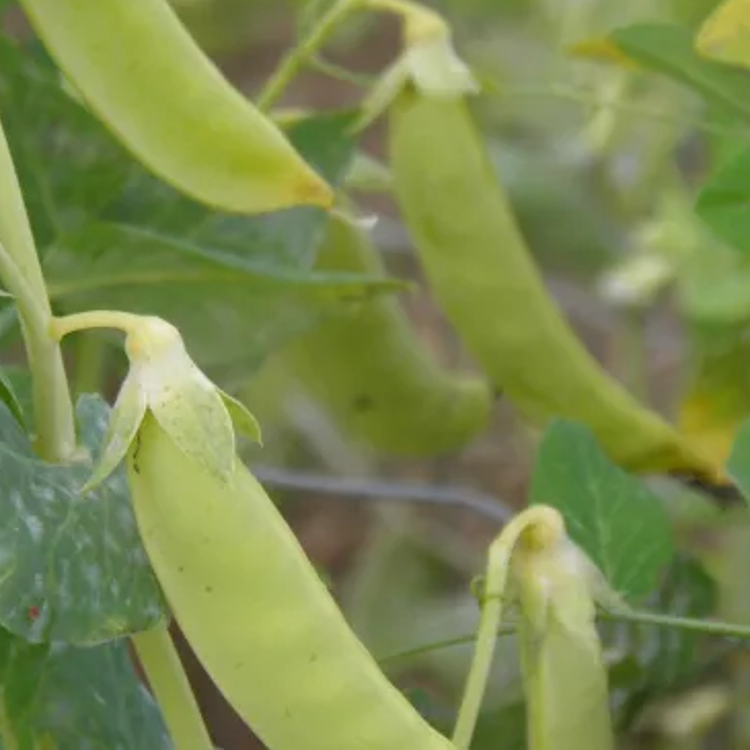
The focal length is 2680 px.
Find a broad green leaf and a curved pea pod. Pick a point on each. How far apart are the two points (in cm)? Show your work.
Broad green leaf: pixel (159, 222), depth ≈ 44.9 cm
Curved pea pod: pixel (508, 290), depth ≈ 45.5 cm
Gap across the image ≈ 6.0 cm
Depth gap = 45.5 - 44.9 = 0.6 cm
Straight-line distance = sqrt(gap across the image^2 + depth gap^2) = sqrt(6.0^2 + 0.6^2) = 6.0 cm
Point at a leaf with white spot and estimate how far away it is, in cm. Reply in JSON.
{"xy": [25, 510], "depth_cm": 33.5}
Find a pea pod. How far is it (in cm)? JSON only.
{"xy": [151, 60], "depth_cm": 35.6}
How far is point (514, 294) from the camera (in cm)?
45.6
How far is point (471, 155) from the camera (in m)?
0.450
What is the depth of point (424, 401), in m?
0.523
